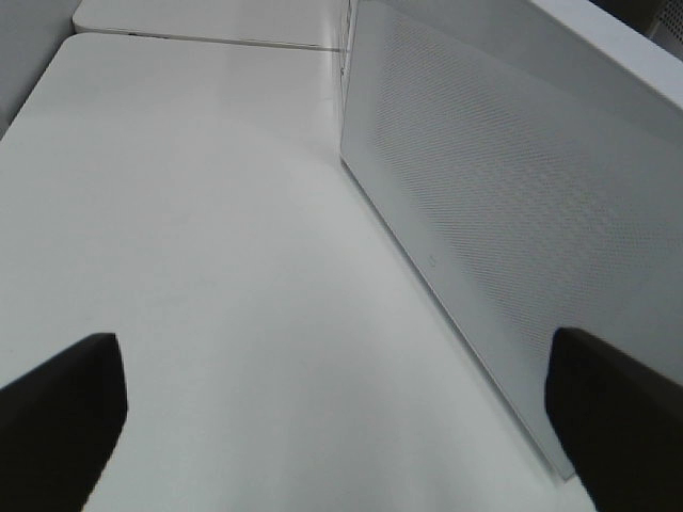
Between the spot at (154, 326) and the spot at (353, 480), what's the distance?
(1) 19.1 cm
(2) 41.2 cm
(1) 19.1 cm
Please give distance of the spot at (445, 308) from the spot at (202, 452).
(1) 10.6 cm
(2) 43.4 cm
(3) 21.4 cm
(3) 21.4 cm
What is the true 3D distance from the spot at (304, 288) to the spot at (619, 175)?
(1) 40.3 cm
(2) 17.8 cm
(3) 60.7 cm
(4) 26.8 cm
(4) 26.8 cm
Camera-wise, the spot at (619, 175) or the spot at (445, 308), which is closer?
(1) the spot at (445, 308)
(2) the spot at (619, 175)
(2) the spot at (619, 175)
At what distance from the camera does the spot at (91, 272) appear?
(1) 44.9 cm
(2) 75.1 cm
(1) 44.9 cm
